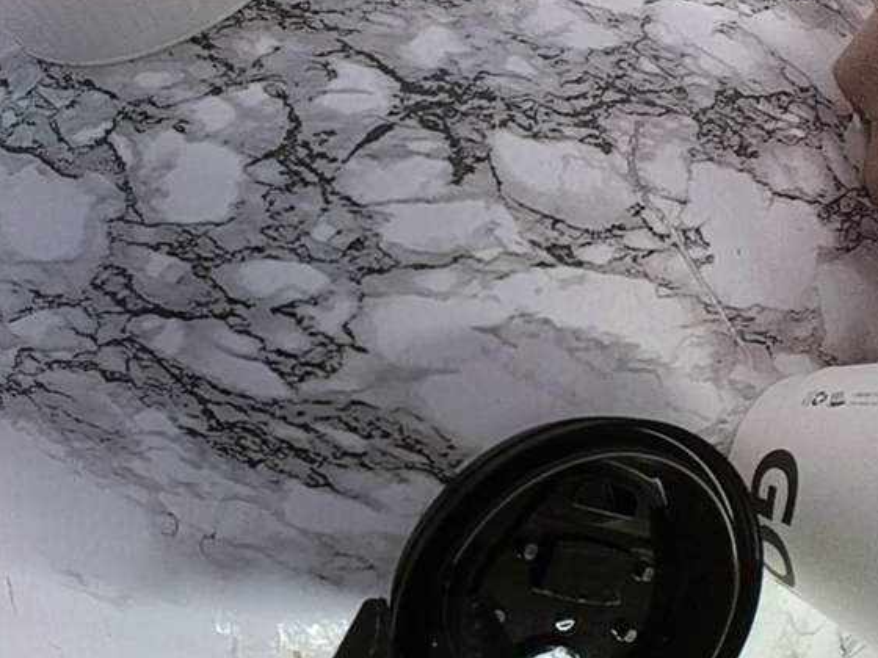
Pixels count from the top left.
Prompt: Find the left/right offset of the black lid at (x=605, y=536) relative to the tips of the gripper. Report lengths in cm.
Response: 4.3 to the right

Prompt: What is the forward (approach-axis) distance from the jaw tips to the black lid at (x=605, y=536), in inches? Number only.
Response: 0.9

